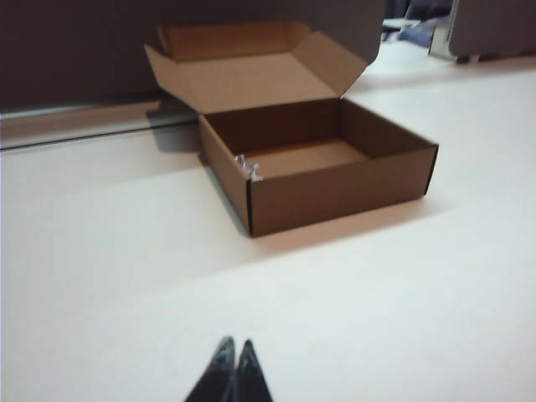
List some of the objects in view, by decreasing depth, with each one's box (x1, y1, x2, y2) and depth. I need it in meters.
1. gray partition panel: [0, 0, 384, 108]; 0.592 m
2. brown cardboard box: [146, 22, 438, 235]; 0.528 m

